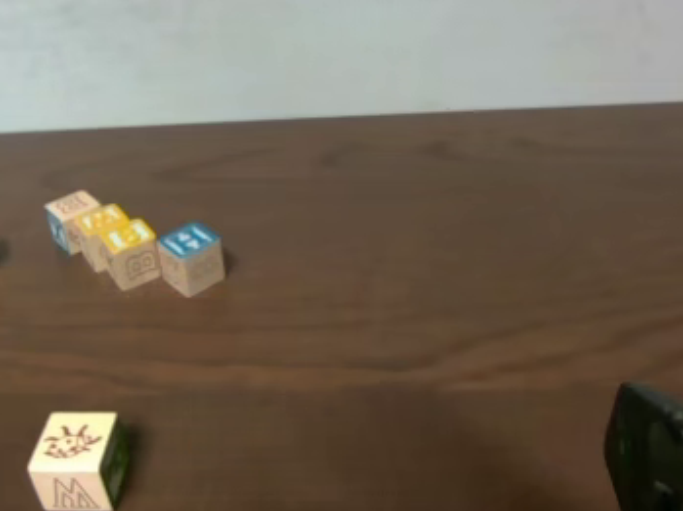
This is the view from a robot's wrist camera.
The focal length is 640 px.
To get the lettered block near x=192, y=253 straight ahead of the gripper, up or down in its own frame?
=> It's down in the gripper's frame.
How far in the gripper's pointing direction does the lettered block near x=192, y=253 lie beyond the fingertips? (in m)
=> About 0.262 m.
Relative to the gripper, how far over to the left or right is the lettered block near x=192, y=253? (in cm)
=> Around 5.4 cm to the left.
